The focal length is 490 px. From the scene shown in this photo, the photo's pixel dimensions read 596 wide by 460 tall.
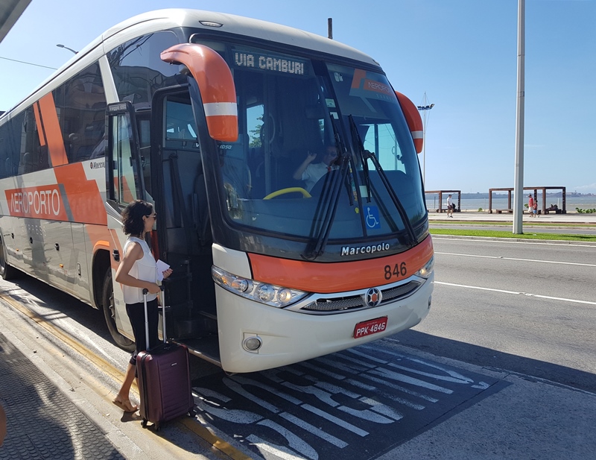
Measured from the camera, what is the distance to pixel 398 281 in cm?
455

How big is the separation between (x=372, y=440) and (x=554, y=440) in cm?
135

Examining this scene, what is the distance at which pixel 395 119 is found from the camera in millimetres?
5230

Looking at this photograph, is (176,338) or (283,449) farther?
(176,338)

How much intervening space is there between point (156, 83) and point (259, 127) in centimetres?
116

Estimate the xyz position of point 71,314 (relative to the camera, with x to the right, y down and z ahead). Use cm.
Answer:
(-363, 135, 778)

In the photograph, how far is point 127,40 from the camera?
5.07 m

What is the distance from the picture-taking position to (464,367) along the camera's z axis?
5.17 metres

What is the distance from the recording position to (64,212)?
6.77 meters

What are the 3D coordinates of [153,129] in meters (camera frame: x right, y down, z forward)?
(-1.37, -0.95, 4.60)

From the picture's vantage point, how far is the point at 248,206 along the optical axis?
13.2 ft

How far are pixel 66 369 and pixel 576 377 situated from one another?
533 centimetres

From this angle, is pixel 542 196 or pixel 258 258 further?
pixel 542 196

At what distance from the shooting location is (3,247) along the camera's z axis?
10844 millimetres

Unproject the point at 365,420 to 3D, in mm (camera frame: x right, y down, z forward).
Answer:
(559, 1576, 4031)

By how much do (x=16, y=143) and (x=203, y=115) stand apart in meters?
6.99

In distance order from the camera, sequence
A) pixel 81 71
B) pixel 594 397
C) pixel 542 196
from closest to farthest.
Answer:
pixel 594 397
pixel 81 71
pixel 542 196

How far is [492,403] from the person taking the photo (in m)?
4.27

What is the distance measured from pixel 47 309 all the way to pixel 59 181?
2.45 metres

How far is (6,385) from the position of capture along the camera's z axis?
16.1ft

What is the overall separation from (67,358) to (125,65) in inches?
133

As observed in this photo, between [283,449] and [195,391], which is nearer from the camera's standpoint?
[283,449]

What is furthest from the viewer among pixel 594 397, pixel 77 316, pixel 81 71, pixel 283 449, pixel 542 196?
pixel 542 196
